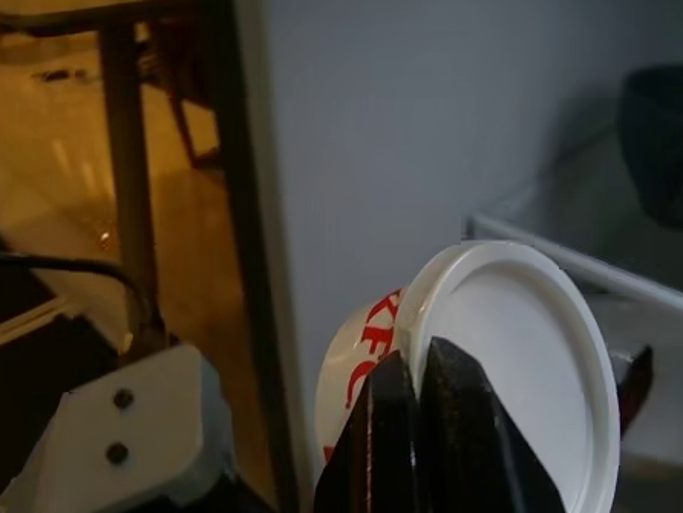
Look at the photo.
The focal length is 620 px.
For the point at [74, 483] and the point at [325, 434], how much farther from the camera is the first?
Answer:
3.5 cm behind.
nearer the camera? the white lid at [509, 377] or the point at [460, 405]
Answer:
The point at [460, 405] is closest.
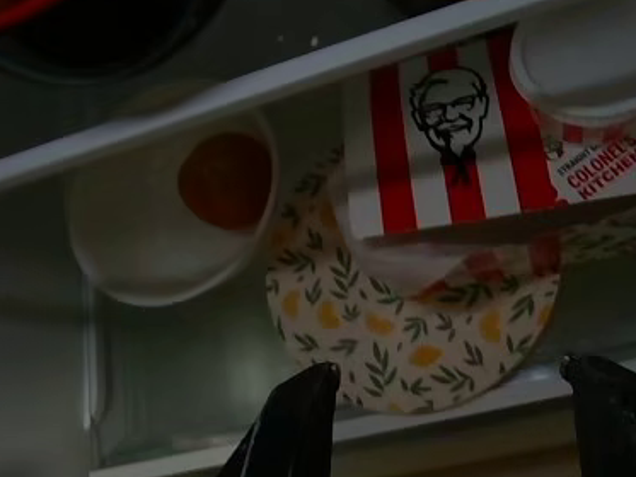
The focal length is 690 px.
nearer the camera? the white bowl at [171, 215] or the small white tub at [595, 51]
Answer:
The small white tub is closest.
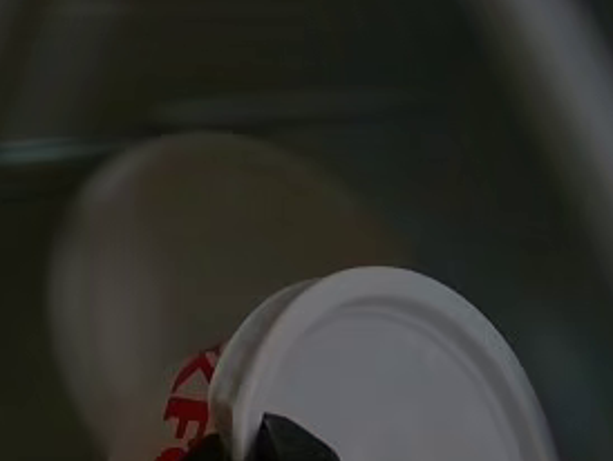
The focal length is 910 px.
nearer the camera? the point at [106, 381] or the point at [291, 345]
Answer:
The point at [291, 345] is closest.
